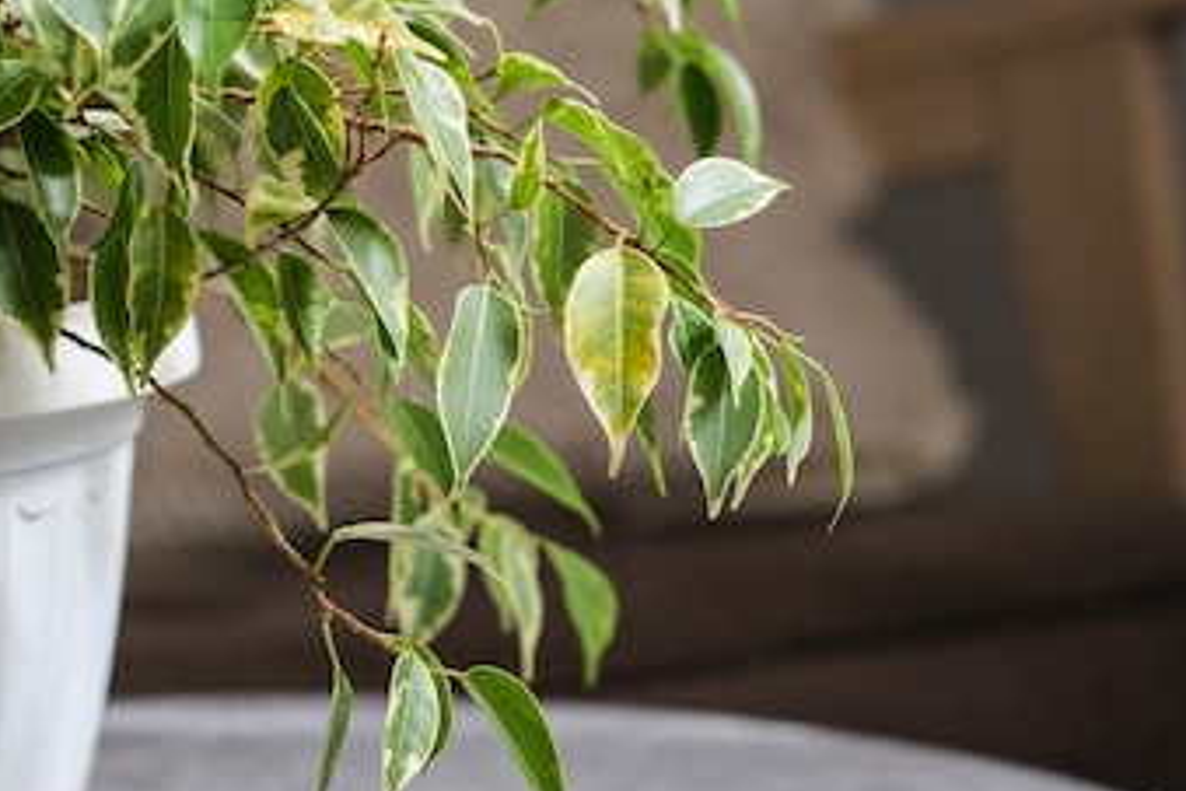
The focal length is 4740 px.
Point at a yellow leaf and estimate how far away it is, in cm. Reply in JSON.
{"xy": [617, 337], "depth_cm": 124.0}
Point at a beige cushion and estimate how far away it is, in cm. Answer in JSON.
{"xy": [767, 260], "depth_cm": 216.6}
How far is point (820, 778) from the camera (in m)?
1.500
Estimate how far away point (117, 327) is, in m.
1.258
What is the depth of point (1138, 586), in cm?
195.5
